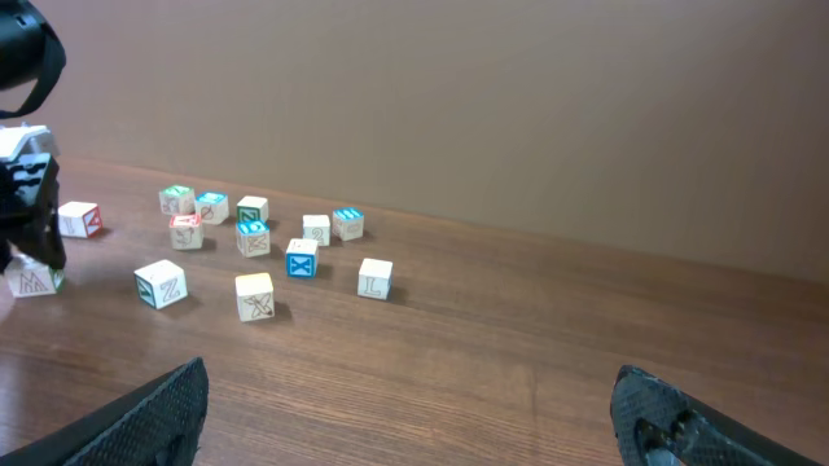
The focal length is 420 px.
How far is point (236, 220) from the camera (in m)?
0.546
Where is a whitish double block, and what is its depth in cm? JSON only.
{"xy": [159, 277], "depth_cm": 37.1}
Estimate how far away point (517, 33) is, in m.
0.520
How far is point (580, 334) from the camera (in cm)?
41.9
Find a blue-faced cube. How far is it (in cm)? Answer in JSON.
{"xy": [301, 254], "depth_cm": 44.2}
